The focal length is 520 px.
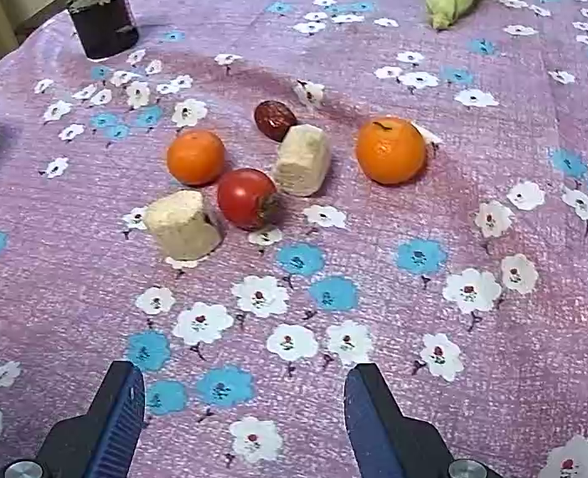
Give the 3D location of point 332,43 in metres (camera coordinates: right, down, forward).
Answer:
(0.033, -0.154, 0.388)

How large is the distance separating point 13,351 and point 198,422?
0.107m

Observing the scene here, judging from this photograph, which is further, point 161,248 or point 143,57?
point 143,57

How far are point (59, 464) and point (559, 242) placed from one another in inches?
8.95

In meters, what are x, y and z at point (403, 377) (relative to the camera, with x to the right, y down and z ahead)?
(0.043, 0.053, 0.193)

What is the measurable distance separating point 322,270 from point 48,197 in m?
0.186

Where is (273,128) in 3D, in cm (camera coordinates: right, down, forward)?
(-1.1, -6.5, 29.9)

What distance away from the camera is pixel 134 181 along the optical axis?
0.987ft

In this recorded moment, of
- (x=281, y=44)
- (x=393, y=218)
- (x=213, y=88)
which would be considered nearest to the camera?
(x=393, y=218)

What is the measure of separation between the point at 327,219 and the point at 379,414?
0.543ft

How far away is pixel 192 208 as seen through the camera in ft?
0.793

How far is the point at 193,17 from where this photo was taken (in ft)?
1.525

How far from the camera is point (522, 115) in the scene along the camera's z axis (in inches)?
11.57

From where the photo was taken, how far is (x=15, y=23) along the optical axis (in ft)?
6.089

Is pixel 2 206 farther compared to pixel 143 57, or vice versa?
pixel 143 57

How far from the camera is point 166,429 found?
190 millimetres

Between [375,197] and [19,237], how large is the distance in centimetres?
20.8

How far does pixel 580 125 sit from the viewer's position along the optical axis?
284 millimetres

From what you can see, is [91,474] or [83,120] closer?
[91,474]

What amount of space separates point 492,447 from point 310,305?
98 millimetres

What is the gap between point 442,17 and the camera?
0.384m

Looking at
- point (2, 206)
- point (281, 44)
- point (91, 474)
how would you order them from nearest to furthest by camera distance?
1. point (91, 474)
2. point (2, 206)
3. point (281, 44)

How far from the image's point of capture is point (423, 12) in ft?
1.362
